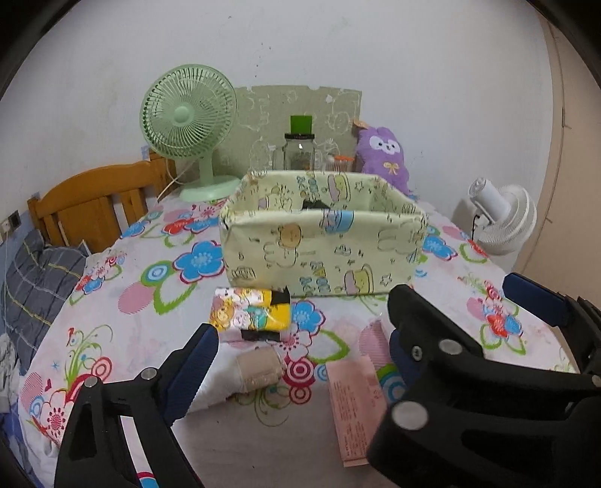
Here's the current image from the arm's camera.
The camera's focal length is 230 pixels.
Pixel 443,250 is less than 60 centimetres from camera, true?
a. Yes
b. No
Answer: a. Yes
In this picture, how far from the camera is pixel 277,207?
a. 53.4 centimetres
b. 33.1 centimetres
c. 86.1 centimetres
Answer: b. 33.1 centimetres
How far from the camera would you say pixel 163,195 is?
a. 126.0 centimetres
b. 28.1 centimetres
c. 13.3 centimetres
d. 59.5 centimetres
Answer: d. 59.5 centimetres
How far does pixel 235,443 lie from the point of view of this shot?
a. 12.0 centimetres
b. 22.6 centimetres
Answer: a. 12.0 centimetres
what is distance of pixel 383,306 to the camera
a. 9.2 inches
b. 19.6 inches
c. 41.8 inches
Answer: a. 9.2 inches
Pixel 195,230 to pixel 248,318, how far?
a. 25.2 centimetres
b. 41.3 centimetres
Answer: a. 25.2 centimetres
